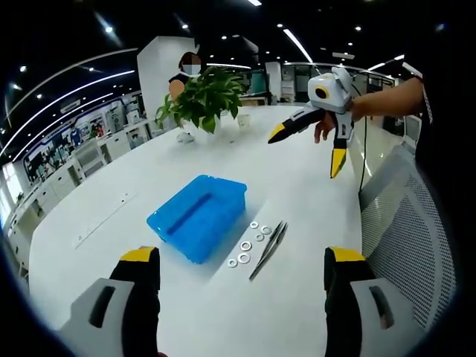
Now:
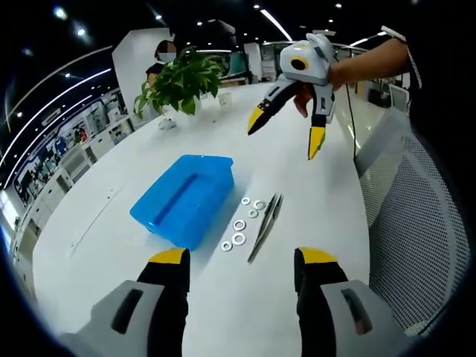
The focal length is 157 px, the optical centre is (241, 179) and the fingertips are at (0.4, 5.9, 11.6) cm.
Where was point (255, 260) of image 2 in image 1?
[256, 278]
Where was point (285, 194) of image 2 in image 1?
[290, 222]
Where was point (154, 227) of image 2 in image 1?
[167, 236]
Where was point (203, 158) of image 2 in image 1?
[219, 180]
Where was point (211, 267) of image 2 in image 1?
[216, 279]
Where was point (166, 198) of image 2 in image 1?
[181, 212]
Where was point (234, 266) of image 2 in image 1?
[237, 281]
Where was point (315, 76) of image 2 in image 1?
[335, 105]
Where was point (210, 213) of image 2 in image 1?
[221, 232]
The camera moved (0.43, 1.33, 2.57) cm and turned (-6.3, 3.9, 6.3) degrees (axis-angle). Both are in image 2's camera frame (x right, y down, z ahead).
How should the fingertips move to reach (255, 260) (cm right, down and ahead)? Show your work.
Same point in image 1: (256, 278)
Lens distortion: too large to triangulate
Estimated depth: about 18.0 cm
Right of the camera: about 1.8 cm
Down from the camera: about 10.3 cm
From the fingertips = (right, down, depth) - fingertips = (1.8, 10.3, 18.0) - (0.4, 5.9, 11.6) = (1.4, 4.4, 6.4) cm
Between the fingers? no
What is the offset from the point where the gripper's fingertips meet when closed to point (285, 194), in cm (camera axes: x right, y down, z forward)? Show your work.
Same point in image 1: (290, 222)
Lens distortion: small
Without the rotation = (290, 222) rotated by (6.3, -3.9, -6.3) degrees = (281, 199)
Disparity in y = 199 - 194 = 5 px, too small to triangulate
Estimated depth: about 25.7 cm
Right of the camera: about 7.4 cm
Down from the camera: about 2.6 cm
From the fingertips = (right, down, depth) - fingertips = (7.4, 2.6, 25.7) - (0.4, 5.9, 11.6) = (7.0, -3.3, 14.1) cm
Between the fingers? no
